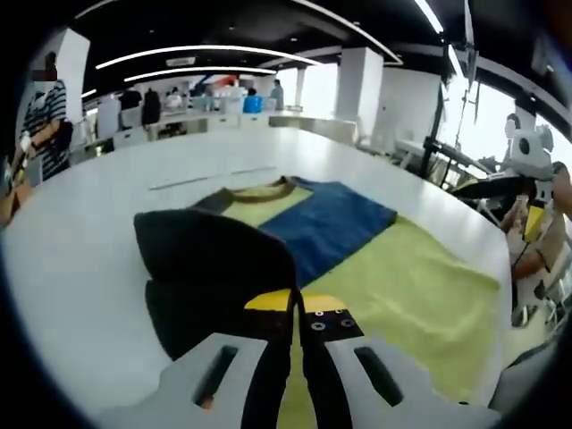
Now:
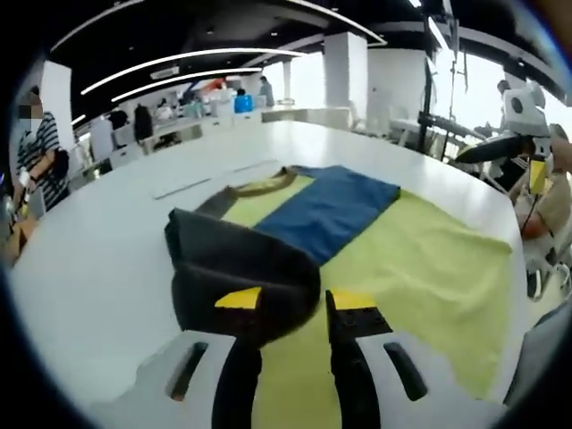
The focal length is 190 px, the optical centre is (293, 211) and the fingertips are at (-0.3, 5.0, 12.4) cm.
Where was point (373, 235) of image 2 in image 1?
[363, 258]
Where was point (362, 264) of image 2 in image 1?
[348, 288]
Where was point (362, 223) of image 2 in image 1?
[354, 245]
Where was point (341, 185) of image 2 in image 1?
[338, 203]
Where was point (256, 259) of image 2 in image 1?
[243, 268]
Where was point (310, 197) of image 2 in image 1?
[306, 211]
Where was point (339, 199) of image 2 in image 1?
[334, 217]
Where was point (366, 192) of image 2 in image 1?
[362, 213]
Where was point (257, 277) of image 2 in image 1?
[242, 287]
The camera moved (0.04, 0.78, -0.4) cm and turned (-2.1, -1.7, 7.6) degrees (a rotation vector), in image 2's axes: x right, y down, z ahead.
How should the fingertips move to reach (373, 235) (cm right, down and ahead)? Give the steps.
Same point in image 1: (363, 258)
Lens distortion: small
Corrected for the turn = (363, 258) rotated by (2.1, 1.7, -7.6) degrees = (374, 241)
Disparity in y = 241 − 235 = 6 px, too small to triangulate
Estimated depth ≈ 20.8 cm
Right of the camera ≈ 9.3 cm
Down from the camera ≈ 2.8 cm
Offset = (right, down, depth) − fingertips = (9.3, 2.8, 20.8) − (-0.3, 5.0, 12.4) = (9.6, -2.2, 8.4) cm
Between the fingers? no
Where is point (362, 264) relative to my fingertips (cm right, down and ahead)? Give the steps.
Same point in image 1: (348, 288)
Lens distortion: small
Corrected for the turn = (348, 288) rotated by (2.1, 1.7, -7.6) degrees = (363, 272)
Disparity in y = 272 − 264 = 8 px, too small to triangulate
Estimated depth ≈ 17.5 cm
Right of the camera ≈ 6.8 cm
Down from the camera ≈ 5.3 cm
Offset = (right, down, depth) − fingertips = (6.8, 5.3, 17.5) − (-0.3, 5.0, 12.4) = (7.1, 0.3, 5.1) cm
Between the fingers? no
